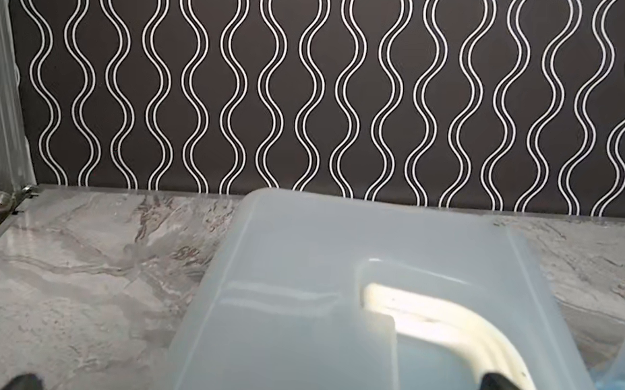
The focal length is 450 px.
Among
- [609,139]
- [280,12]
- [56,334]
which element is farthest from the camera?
[609,139]

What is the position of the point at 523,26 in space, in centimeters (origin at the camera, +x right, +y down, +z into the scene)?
(20.5, -15.7, 44.4)

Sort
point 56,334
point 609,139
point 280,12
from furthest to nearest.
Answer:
point 609,139, point 280,12, point 56,334

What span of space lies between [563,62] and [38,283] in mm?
508

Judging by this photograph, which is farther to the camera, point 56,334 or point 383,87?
point 383,87

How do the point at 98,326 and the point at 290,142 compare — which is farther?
the point at 290,142

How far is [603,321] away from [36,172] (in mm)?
528

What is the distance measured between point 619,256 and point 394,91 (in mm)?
236

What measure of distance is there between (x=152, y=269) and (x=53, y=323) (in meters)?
0.075

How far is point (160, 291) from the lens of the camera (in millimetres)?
340

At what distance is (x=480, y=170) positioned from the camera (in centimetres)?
50.9

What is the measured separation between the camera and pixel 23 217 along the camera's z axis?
1.313ft

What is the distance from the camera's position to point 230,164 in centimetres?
49.0

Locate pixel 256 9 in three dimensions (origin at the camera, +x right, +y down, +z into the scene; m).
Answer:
(-0.055, -0.171, 0.420)

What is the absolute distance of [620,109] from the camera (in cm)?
49.1

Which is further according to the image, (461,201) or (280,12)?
(461,201)

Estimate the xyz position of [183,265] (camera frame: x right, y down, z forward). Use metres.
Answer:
(-0.103, 0.049, 0.365)

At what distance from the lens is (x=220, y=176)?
49.3cm

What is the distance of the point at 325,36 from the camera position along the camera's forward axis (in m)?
0.436

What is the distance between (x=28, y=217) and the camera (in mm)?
401

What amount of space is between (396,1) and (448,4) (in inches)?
1.94

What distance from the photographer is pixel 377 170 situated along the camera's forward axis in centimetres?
50.4

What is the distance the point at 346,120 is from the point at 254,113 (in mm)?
97
